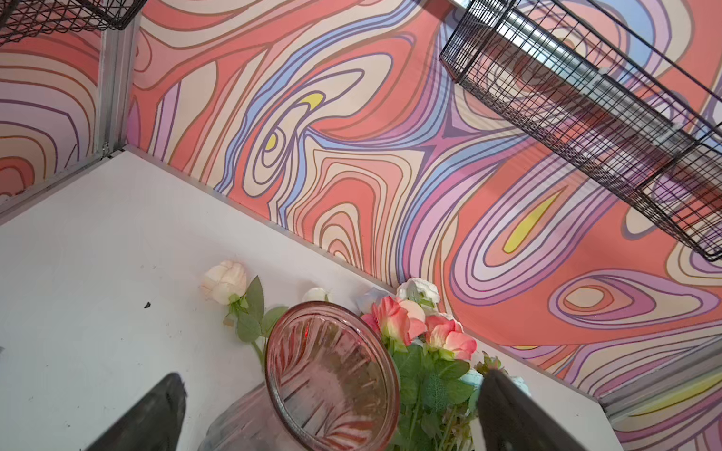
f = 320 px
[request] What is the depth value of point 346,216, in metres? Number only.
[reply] 0.626
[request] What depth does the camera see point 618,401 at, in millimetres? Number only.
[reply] 812
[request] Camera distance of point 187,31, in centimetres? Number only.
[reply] 46.7
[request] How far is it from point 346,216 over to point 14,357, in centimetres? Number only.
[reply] 48.0
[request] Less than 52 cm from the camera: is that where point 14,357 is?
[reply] Yes.
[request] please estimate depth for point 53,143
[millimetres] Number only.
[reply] 442
